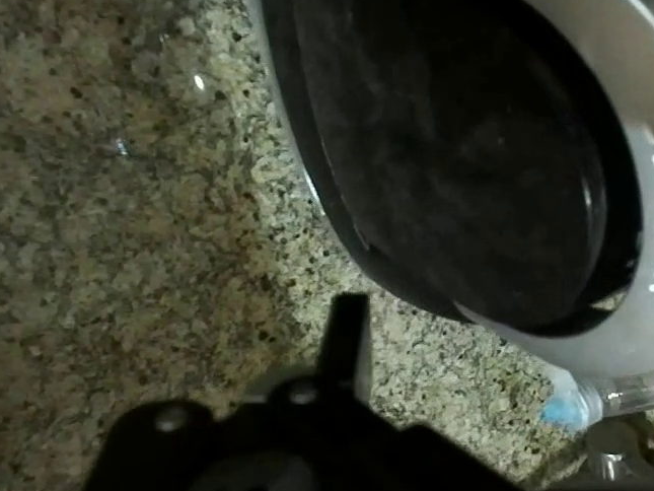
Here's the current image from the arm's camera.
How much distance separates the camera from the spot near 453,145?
About 20.9cm

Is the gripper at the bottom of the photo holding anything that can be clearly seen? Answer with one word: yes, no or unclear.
Unclear

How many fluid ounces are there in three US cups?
There are 24 US fluid ounces in three US cups.

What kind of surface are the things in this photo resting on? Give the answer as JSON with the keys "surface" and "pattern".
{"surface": "stone-look countertop", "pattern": "speckled"}

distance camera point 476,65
About 18.8cm

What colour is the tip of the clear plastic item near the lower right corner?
The tip is light blue.

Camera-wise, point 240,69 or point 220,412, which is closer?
Point 240,69

